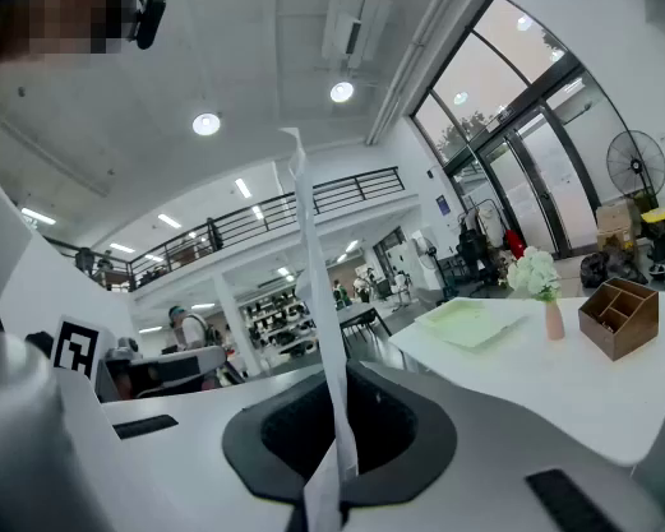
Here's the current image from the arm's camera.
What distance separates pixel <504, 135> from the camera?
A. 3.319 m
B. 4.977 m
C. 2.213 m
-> C
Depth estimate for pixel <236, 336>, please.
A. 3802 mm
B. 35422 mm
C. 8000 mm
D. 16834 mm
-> A
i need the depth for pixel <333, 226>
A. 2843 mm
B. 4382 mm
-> B
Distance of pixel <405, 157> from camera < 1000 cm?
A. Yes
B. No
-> A
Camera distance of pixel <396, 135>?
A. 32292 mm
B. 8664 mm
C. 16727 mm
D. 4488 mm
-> D
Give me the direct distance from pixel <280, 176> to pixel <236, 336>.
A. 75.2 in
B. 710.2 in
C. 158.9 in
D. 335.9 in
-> C
